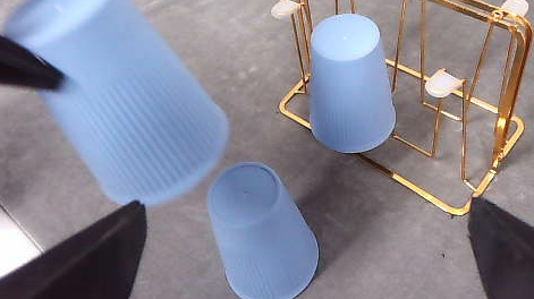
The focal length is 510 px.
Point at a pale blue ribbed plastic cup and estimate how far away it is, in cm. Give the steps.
Pixel: (143, 124)
Opposite edges: (64, 131), (168, 45)
Size in pixels = sqrt((168 - 64)**2 + (131 - 45)**2) = 135 px
Real size ~ 6.3 cm
Depth = focal length * real size / size in pixels = 510 * 6.3 / 135 = 23.8 cm
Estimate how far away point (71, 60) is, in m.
0.219
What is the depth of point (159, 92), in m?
0.242
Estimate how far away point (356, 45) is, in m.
0.403
